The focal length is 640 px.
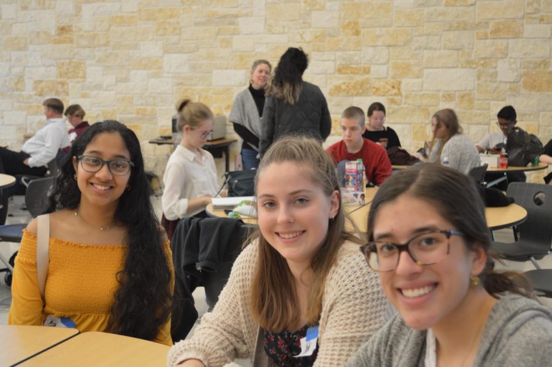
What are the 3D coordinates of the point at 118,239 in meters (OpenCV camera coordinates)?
(-0.55, 0.20, 2.24)

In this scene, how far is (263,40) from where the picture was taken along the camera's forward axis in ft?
27.9

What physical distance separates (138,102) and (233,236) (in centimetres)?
664

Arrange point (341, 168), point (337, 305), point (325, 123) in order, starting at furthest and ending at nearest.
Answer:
1. point (325, 123)
2. point (341, 168)
3. point (337, 305)

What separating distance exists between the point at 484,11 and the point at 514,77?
873 mm

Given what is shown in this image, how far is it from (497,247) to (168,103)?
19.4ft

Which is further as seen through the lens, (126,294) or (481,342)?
(126,294)

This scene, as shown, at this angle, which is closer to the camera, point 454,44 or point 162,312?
point 162,312

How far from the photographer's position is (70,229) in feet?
7.27

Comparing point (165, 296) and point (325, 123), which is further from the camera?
point (325, 123)

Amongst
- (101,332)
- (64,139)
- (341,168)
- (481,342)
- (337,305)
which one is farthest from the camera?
(64,139)

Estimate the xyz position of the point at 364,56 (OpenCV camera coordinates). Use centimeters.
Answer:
(112, -161, 814)

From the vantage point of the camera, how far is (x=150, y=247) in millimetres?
2238

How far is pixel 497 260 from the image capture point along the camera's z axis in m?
1.28

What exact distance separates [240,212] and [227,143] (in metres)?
5.06

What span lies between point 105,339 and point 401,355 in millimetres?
966

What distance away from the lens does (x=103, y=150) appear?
2.23m

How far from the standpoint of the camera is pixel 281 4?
8359 mm

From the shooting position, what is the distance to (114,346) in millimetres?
1828

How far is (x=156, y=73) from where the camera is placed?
9.00m

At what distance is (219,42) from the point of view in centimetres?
870

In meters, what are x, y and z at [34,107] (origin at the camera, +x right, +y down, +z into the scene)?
(-3.60, -1.14, 9.62)

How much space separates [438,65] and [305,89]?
3.31 metres
